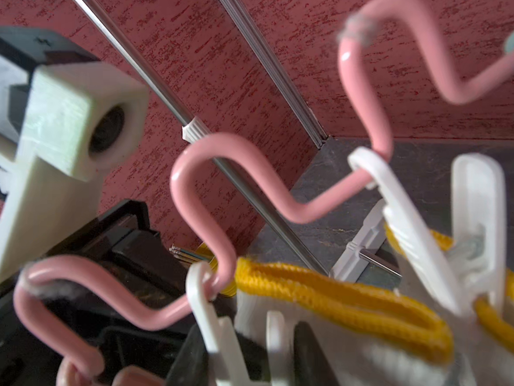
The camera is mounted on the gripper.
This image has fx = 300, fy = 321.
**Question:** Calculate the tool-frame translation, excluding approach, that aligns the gripper with the white plastic clip at x=217, y=340. In mm, please. Roughly is fine.
**Answer:** 10 mm left and 14 mm up

